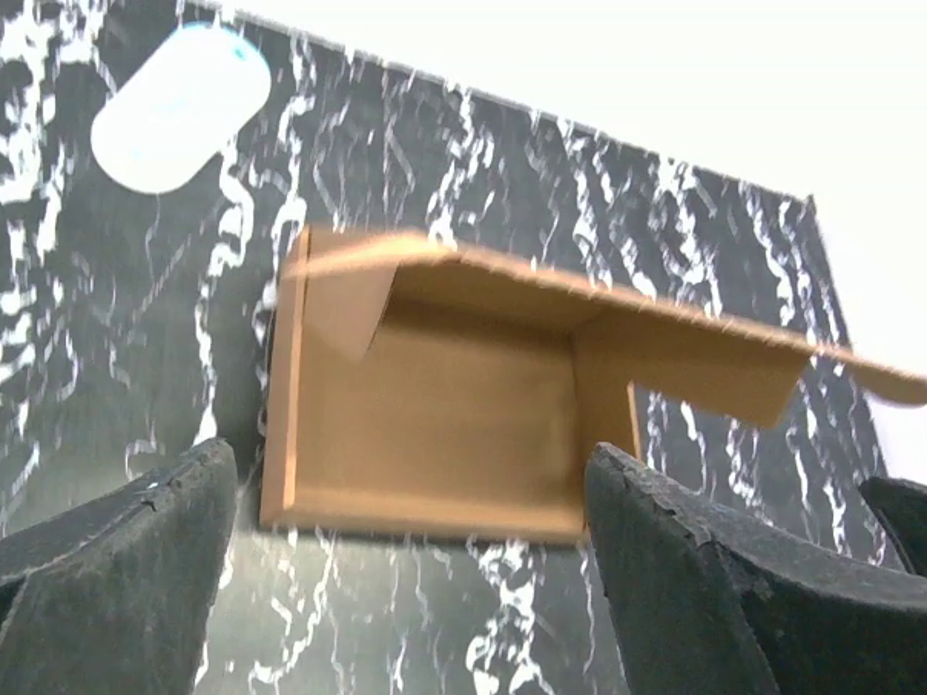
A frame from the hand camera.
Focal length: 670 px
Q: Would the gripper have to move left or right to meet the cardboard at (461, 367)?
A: right
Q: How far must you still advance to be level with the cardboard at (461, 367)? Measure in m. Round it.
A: ~0.25 metres
